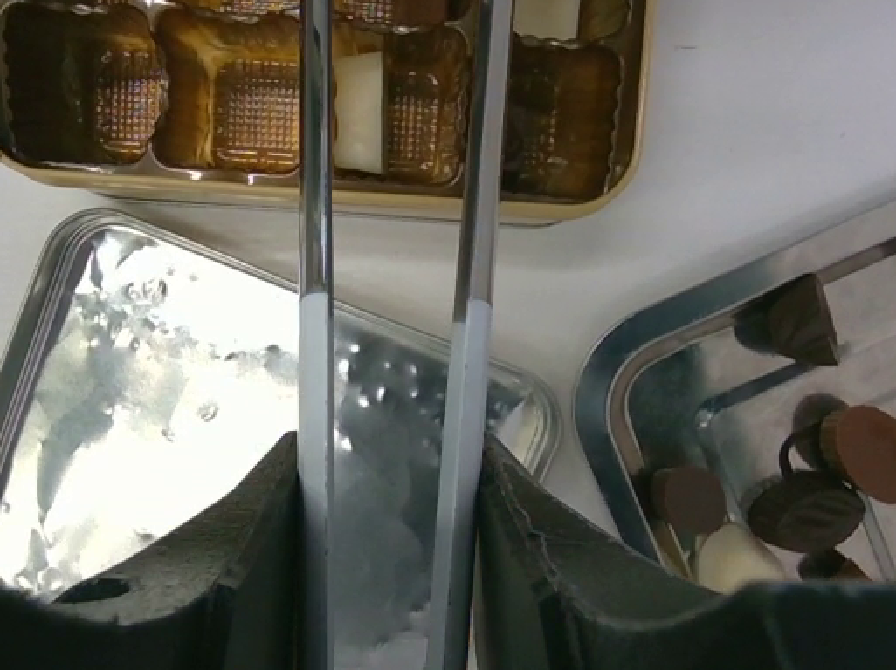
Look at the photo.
I want to know how far the silver tray near (692, 396) is from the camera. (Unit: mm)
=> That's 266 mm.
What's the physical length of the dark chocolate near (800, 321)? (Unit: mm)
=> Somewhere around 26 mm.
Let me know the depth of the dark chocolate near (800, 321). (Unit: mm)
=> 245 mm.
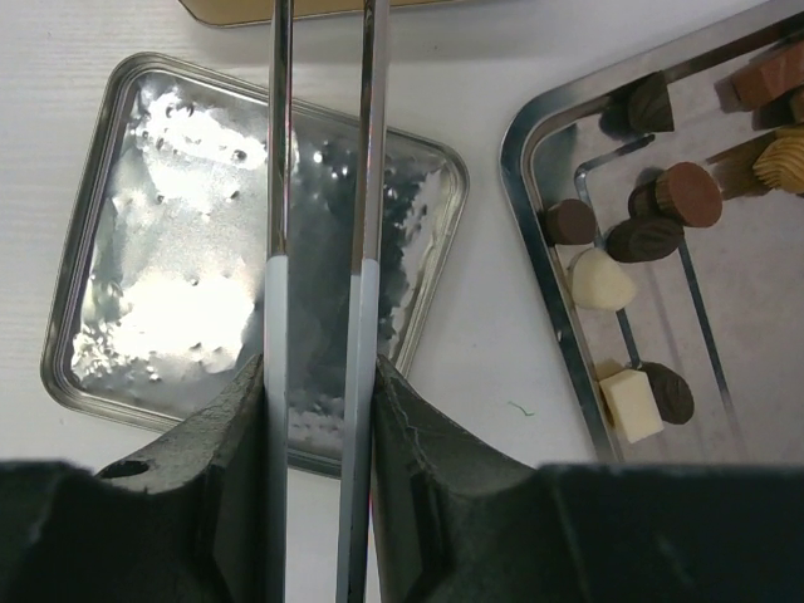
I want to know how far the chocolate near (643, 239) is from the camera. (Unit: mm)
=> That's 280 mm.
What's the physical length of the cream-white cube near (626, 388)? (Unit: mm)
=> Somewhere around 38 mm.
Let me know the depth of the cream-white cube near (626, 388). (Unit: mm)
=> 291 mm.
